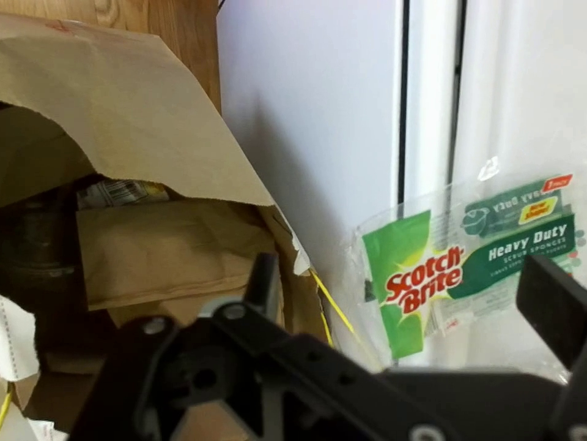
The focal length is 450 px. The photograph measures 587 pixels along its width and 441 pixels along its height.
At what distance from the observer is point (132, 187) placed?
0.385 m

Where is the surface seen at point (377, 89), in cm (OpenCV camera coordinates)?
(5.6, -8.7, 29.7)

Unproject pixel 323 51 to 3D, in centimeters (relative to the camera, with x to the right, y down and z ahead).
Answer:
(2.6, -14.7, 39.0)

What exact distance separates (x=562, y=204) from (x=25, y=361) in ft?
0.984

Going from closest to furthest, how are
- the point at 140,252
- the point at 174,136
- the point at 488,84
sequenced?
the point at 488,84, the point at 174,136, the point at 140,252

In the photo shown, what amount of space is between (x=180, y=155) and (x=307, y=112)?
17.3cm

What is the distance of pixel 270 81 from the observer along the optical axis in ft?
1.872

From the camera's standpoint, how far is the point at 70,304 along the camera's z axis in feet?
1.364

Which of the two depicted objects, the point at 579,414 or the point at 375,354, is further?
the point at 375,354

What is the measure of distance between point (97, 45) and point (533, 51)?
0.315 metres

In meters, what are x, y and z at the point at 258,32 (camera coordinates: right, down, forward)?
(-0.048, -0.257, 0.617)

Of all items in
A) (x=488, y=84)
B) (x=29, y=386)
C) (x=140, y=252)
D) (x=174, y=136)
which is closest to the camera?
(x=488, y=84)

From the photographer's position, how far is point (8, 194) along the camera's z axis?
37.1cm

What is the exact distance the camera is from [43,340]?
16.95 inches

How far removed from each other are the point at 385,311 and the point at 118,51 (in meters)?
0.309

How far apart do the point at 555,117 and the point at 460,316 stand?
114 mm

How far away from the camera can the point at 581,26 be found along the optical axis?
22.0 centimetres

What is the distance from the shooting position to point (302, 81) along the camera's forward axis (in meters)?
0.449

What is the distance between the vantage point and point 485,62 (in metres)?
0.214

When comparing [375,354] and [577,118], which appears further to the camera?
[375,354]

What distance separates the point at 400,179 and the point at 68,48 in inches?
9.66

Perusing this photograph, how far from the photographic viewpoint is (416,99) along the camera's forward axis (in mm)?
258

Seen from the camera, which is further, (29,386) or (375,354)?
(375,354)
